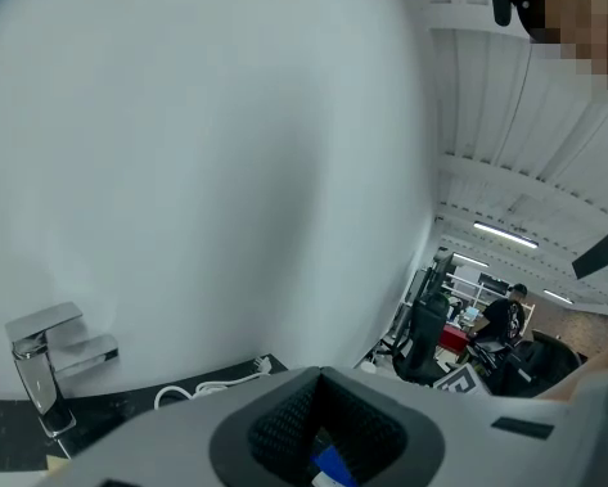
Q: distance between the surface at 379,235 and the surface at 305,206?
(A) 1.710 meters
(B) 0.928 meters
(B)
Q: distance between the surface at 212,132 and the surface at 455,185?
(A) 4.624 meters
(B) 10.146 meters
(A)
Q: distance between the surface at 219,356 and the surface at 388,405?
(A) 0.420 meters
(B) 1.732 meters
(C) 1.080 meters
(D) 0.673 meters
(D)
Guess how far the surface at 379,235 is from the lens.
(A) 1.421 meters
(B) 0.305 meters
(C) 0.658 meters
(A)
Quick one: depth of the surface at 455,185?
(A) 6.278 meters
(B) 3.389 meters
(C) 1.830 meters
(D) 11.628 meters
(B)
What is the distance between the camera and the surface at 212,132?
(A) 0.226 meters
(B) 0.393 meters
(B)
